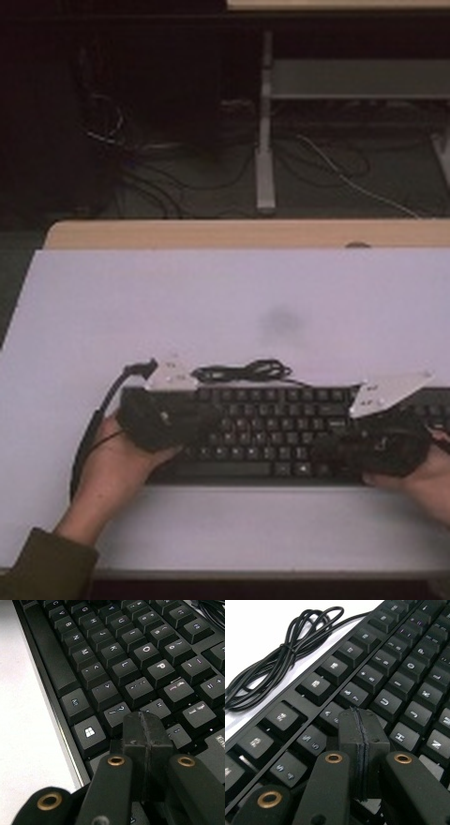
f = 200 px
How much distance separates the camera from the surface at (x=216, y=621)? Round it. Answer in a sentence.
Relative to the camera, the surface at (x=216, y=621) sits at a depth of 17 cm.
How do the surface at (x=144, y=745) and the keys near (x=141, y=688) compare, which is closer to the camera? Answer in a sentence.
In the depth comparison of the surface at (x=144, y=745) and the keys near (x=141, y=688), the closer one is the surface at (x=144, y=745).
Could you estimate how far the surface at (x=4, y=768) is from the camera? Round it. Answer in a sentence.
The depth at the surface at (x=4, y=768) is 14 cm.
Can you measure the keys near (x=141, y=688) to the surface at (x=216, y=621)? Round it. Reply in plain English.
Straight-line distance, the keys near (x=141, y=688) to the surface at (x=216, y=621): 10 cm.
